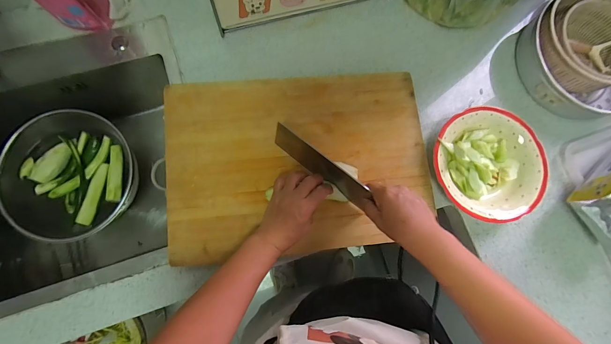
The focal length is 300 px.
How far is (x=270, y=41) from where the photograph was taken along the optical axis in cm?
58.3

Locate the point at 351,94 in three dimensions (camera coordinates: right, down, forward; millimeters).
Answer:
(84, -142, 545)

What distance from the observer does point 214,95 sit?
52.0cm

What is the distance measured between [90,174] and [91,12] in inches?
12.11

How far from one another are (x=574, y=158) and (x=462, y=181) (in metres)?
0.254

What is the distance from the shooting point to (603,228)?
492mm

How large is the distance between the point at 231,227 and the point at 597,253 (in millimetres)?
683

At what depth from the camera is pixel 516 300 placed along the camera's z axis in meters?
0.311

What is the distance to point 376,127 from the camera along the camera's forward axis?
0.544 metres

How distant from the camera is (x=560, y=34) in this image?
1.813ft

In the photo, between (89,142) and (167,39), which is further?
(89,142)

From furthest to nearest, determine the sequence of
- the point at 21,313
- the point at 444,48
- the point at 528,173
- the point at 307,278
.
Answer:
the point at 307,278 → the point at 444,48 → the point at 528,173 → the point at 21,313

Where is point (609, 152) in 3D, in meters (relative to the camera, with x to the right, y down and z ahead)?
(0.613, -0.040, 0.595)

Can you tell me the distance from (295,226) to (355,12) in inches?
17.99

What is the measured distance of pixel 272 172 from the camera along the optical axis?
0.516m

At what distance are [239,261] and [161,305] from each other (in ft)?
0.629

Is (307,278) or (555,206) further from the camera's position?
(307,278)

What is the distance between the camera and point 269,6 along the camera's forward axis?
1.692 feet

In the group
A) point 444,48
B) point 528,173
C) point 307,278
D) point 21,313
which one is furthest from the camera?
point 307,278

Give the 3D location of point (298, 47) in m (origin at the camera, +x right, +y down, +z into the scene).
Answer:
(-0.014, -0.247, 0.583)

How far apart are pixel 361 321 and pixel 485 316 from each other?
133mm

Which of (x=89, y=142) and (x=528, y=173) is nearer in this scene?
(x=528, y=173)

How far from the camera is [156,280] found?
48.8 centimetres
